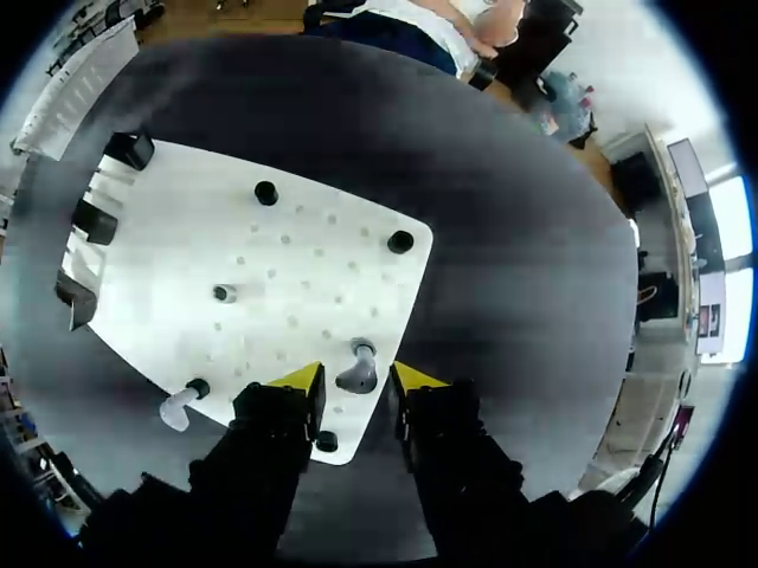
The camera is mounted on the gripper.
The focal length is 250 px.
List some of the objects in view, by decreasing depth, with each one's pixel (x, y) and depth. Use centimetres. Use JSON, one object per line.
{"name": "black plastic bracket", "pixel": [400, 241], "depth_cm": 13.1}
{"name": "white perforated board", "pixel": [230, 272], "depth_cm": 12.6}
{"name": "black plastic bracket", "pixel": [265, 192], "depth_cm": 12.3}
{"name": "black plastic bracket", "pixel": [327, 440], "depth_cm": 11.5}
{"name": "black plastic bracket", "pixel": [200, 385], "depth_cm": 10.9}
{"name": "gray plastic hook", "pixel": [361, 379], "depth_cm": 9.8}
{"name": "gray plastic hook", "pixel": [172, 411], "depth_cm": 8.3}

